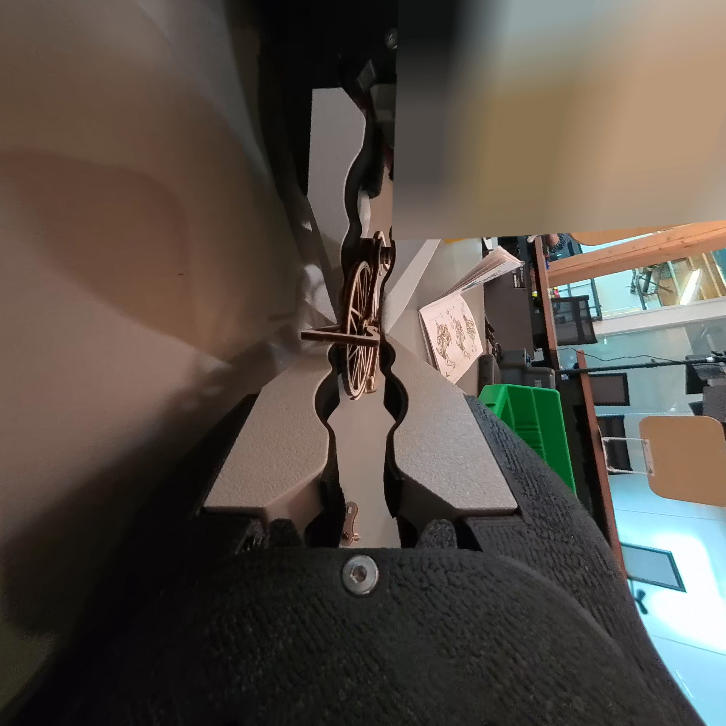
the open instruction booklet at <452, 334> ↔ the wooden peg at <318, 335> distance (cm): 26.4
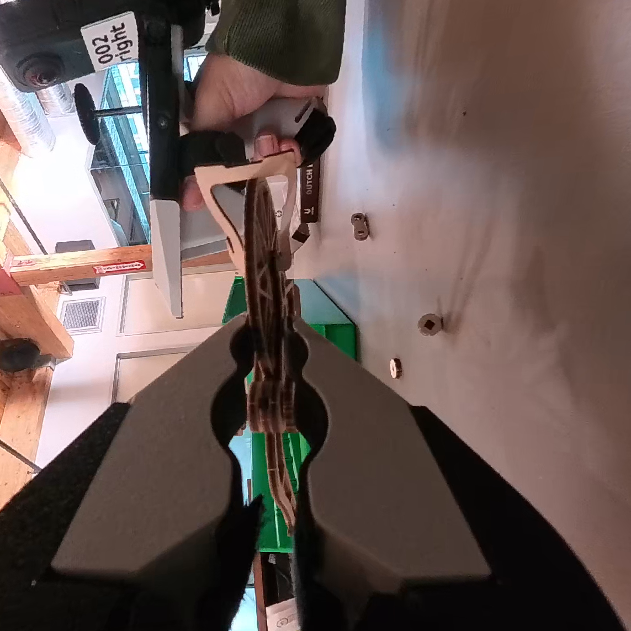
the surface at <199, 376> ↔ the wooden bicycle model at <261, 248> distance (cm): 4.5
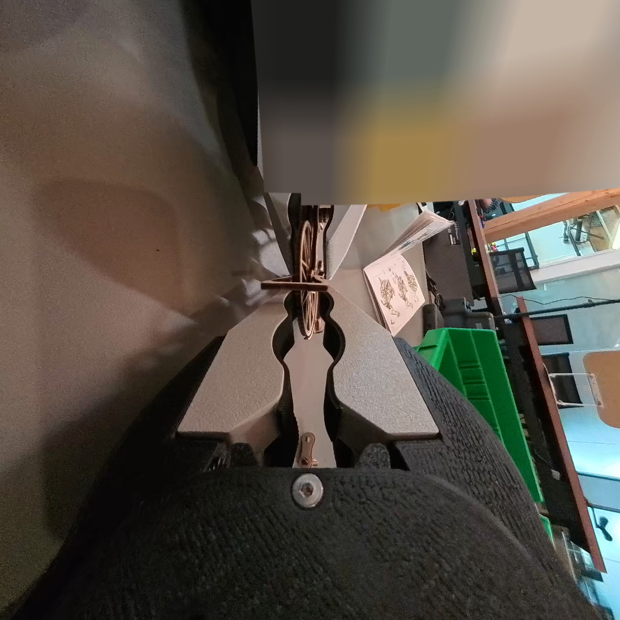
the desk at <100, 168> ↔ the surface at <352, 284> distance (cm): 21.5
